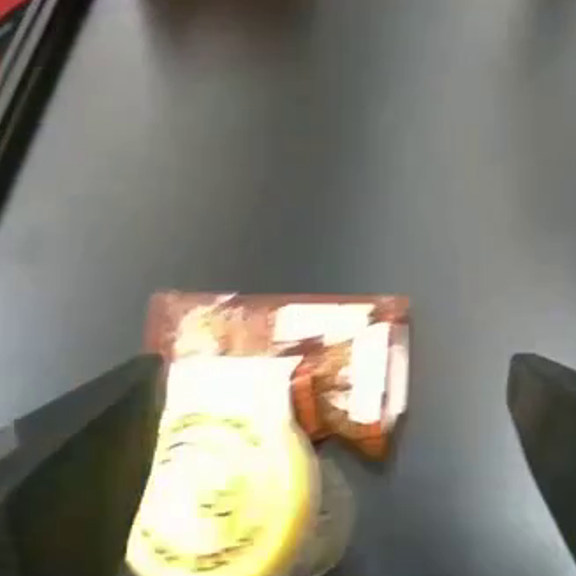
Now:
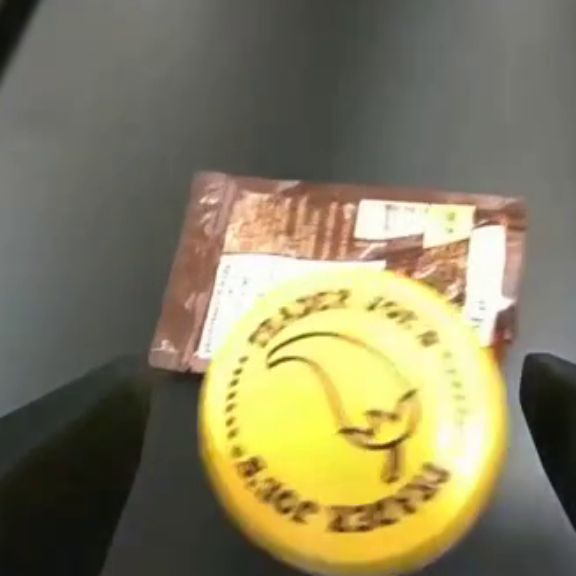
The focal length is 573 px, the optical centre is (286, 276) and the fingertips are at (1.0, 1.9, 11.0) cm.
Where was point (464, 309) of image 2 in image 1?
[351, 396]
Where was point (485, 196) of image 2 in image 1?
[381, 296]
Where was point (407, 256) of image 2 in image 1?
[311, 353]
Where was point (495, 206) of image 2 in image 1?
[384, 307]
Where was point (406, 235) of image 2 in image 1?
[310, 336]
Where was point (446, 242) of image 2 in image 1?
[341, 340]
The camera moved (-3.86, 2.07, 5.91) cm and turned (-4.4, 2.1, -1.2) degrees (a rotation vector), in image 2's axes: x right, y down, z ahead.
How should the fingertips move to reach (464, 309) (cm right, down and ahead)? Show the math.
In image 1: (351, 396)
Lens distortion: small
With the camera's turn undone = (351, 396) rotated by (4.4, -2.1, 1.2) degrees = (327, 351)
Parallax in x = 327 - 464 = -137 px
Pixels from centre = 327 - 286 = 41 px
Depth = (focal length * move right - pixels from centre * move ahead) / parallax = (573 * (-3.86) - 41 * 5.91) / (-137) = (-2211.78 - 242.31) / (-137) = -2454.09 / (-137) = 17.9 cm
Right of the camera = (x - centre x) * depth / focal length = (464 - 286) * 17.9 / 573 = 5.6 cm
Down from the camera = (y - centre y) * depth / focal length = (309 - 276) * 17.9 / 573 = 1.0 cm
Offset = (right, down, depth) - fingertips = (5.6, 1.0, 17.9) - (1.0, 1.9, 11.0) = (4.6, -0.9, 6.9) cm
Between the fingers? no
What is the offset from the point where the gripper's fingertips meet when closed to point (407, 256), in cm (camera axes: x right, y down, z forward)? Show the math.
In image 1: (311, 353)
Lens distortion: small
With the camera's turn undone = (311, 353) rotated by (4.4, -2.1, 1.2) degrees = (289, 309)
Parallax in x = 289 - 407 = -118 px
Pixels from centre = 289 - 286 = 3 px
Depth = (focal length * move right - pixels from centre * move ahead) / parallax = (573 * (-3.86) - 3 * 5.91) / (-118) = (-2211.78 - 17.73) / (-118) = -2229.51 / (-118) = 18.9 cm
Right of the camera = (x - centre x) * depth / focal length = (407 - 286) * 18.9 / 573 = 4.0 cm
Down from the camera = (y - centre y) * depth / focal length = (256 - 276) * 18.9 / 573 = -0.7 cm
Offset = (right, down, depth) - fingertips = (4.0, -0.7, 18.9) - (1.0, 1.9, 11.0) = (3.0, -2.6, 7.9) cm
Between the fingers? no
